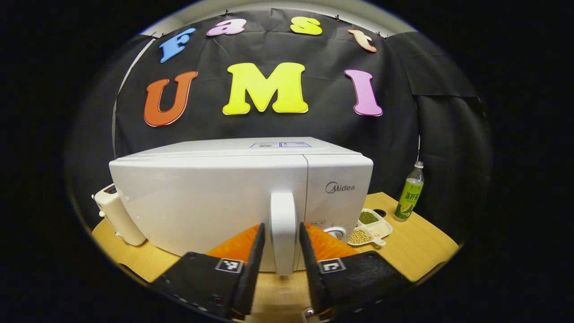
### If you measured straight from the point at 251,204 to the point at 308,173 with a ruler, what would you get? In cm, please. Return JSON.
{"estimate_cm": 6.1}

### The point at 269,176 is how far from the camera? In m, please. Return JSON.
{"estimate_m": 0.120}

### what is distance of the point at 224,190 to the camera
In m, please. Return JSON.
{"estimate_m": 0.119}

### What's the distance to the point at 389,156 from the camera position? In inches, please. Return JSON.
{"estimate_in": 21.6}

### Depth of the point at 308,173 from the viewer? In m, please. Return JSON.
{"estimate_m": 0.122}

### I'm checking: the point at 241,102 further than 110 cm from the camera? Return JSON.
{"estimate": false}

